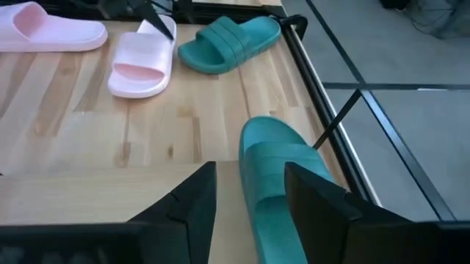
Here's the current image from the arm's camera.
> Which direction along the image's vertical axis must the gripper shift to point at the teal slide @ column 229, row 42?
up
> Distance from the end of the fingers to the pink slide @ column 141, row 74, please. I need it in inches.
approx. 15.0 in
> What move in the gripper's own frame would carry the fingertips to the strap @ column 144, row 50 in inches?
left: 6.7 in, then up: 1.6 in, then forward: 13.9 in
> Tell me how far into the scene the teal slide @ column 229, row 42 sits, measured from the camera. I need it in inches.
approx. 18.7 in
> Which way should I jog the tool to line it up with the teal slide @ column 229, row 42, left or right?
left
